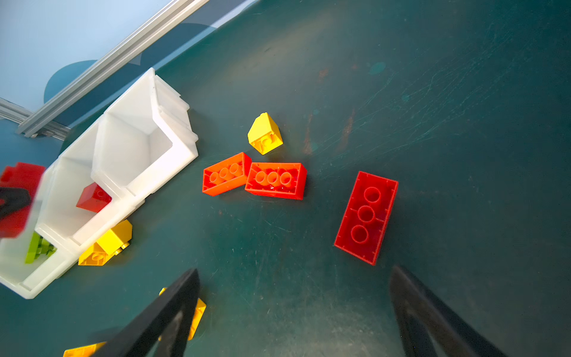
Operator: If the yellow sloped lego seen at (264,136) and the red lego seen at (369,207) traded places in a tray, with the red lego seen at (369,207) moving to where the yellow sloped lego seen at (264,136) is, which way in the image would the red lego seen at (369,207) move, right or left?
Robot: left
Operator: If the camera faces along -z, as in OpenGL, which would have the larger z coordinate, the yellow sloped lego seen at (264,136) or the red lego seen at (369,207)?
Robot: the red lego
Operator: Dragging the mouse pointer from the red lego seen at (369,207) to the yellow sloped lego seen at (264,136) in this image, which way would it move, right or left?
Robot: left
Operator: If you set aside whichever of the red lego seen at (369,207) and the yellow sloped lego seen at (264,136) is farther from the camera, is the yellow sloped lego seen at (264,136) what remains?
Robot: no
